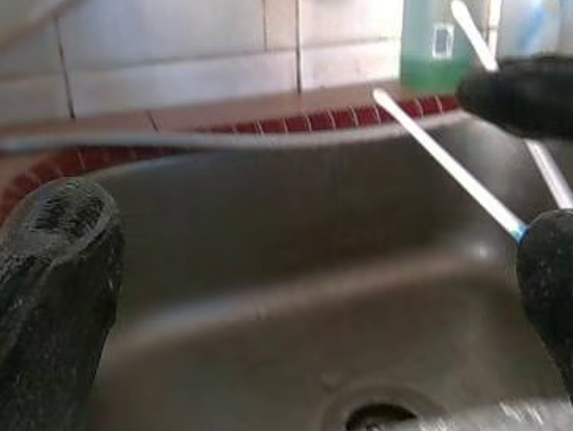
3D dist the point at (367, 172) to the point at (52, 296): 17.4 inches
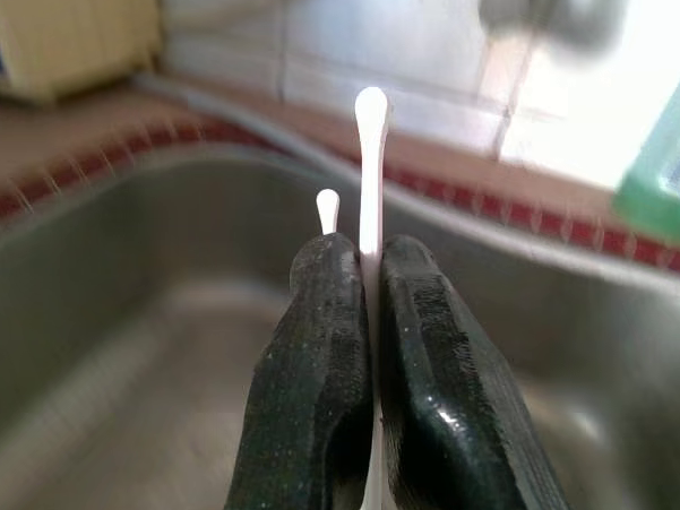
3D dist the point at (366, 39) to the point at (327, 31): 1.3 inches
